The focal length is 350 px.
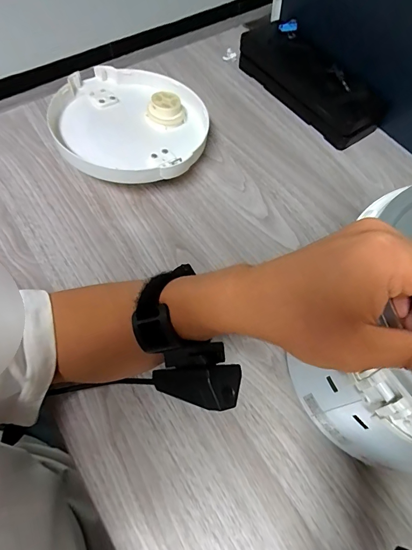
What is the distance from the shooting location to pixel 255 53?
0.60 m

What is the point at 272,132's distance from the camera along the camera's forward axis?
1.800 feet

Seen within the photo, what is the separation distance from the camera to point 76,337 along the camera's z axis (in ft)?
0.91

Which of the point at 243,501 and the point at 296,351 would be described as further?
the point at 243,501

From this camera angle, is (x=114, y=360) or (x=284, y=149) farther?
(x=284, y=149)

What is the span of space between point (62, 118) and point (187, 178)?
18.8 centimetres

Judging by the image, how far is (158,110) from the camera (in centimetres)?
48.8

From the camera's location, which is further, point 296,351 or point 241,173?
point 241,173

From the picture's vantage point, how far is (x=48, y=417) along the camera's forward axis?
1.653ft

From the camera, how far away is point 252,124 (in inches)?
21.89

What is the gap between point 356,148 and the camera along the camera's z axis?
0.54m

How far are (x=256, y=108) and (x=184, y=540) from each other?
1.885ft

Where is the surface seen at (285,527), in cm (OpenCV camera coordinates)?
(7.1, 22.5, 31.7)

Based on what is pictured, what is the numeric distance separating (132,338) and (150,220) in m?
0.23

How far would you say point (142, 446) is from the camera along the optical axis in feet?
1.12

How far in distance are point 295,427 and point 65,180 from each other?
418 mm

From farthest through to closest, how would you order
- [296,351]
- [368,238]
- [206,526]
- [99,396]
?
1. [99,396]
2. [206,526]
3. [296,351]
4. [368,238]

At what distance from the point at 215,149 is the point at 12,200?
28.6cm

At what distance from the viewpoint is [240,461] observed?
342 millimetres

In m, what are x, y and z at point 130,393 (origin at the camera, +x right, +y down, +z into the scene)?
(-0.077, 0.120, 0.362)

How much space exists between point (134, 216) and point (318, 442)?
13.21 inches

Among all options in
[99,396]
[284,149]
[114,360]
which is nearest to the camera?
[114,360]

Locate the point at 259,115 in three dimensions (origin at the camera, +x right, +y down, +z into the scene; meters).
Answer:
(0.085, -0.254, 0.567)
